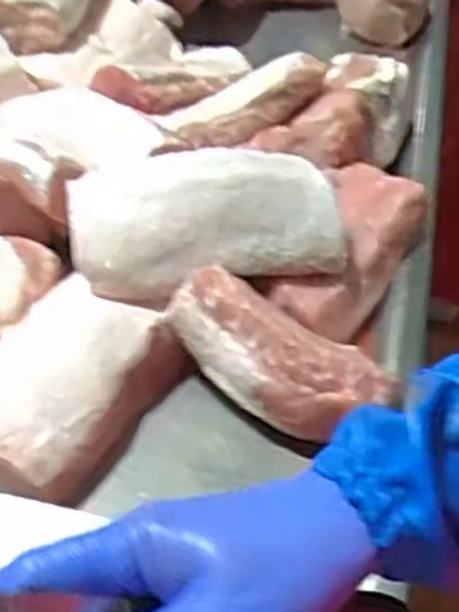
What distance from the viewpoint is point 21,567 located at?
29.9 cm

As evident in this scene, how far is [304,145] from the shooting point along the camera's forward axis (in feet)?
2.624

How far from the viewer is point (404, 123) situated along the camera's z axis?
3.030 feet

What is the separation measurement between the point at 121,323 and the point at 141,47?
34.9 cm

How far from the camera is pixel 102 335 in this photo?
645 millimetres

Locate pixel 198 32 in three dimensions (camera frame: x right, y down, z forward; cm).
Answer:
(-4.0, -34.0, 116.6)

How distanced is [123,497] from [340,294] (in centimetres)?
24.0

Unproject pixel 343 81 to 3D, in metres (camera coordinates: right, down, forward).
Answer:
(0.106, -0.208, 0.866)

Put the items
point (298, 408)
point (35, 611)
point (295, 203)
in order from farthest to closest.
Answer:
point (295, 203) > point (298, 408) > point (35, 611)

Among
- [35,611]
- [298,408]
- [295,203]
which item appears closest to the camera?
[35,611]

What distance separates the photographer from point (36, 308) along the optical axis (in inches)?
27.58

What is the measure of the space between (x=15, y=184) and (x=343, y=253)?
26.7 cm

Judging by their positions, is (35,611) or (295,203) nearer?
(35,611)

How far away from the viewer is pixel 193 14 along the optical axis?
1.139m

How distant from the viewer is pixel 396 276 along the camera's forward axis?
2.517 ft

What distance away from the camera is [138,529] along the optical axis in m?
0.305

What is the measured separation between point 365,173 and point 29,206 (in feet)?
0.989

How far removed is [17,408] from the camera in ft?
1.980

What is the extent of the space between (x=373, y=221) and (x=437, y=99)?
1.220ft

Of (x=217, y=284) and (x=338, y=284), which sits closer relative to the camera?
(x=217, y=284)

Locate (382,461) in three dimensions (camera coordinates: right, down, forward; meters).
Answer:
(0.055, 0.056, 0.310)

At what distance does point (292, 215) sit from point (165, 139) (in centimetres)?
13.9

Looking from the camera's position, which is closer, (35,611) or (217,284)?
(35,611)
